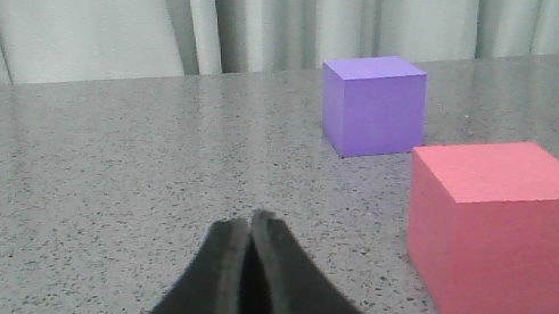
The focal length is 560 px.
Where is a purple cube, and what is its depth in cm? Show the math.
Position in the image: (373, 101)
Edge pixels: (322, 106), (424, 106)
Apparent size = 424 - 322 = 102 px
Physical size: about 7.9 cm
Distance from the camera = focal length * physical size / apparent size = 560 * 7.9 / 102 = 43.4 cm
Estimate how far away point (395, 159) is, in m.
0.40
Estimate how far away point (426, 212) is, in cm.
25.8
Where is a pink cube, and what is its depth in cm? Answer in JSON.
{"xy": [504, 225], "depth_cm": 22.3}
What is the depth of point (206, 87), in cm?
60.9
